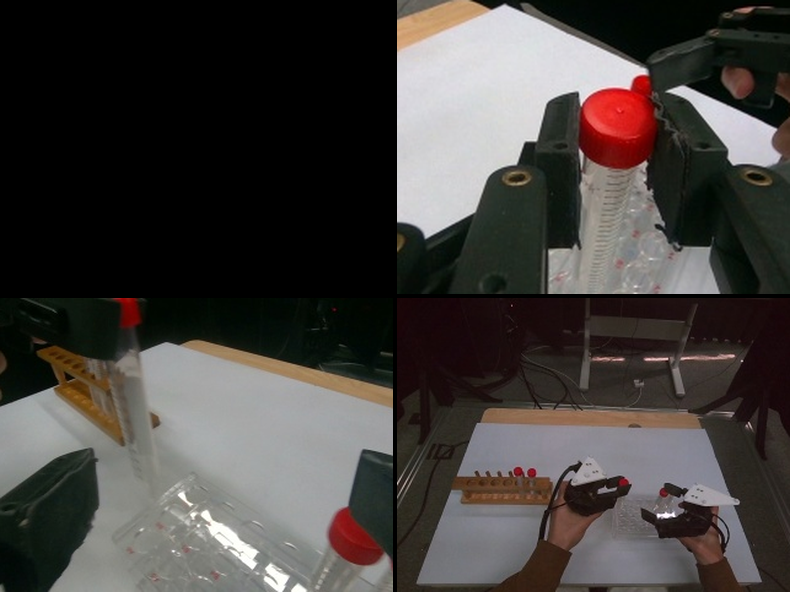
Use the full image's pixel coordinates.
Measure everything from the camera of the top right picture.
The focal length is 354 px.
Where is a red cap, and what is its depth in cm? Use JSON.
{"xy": [615, 129], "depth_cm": 8.0}
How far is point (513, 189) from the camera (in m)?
0.06
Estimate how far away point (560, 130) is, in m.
0.08
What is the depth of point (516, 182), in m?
0.07
